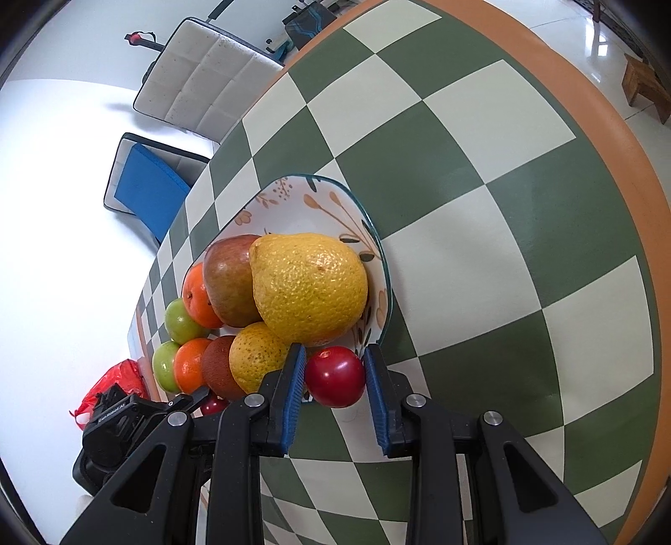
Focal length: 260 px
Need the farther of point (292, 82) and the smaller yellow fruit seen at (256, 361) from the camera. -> point (292, 82)
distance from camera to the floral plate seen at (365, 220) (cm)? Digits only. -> 13.3
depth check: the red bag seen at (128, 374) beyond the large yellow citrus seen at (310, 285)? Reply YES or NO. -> YES
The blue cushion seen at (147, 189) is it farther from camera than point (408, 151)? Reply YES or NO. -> YES
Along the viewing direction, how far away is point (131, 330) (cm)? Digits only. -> 66.4
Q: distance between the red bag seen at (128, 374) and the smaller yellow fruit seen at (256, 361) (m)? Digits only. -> 0.782
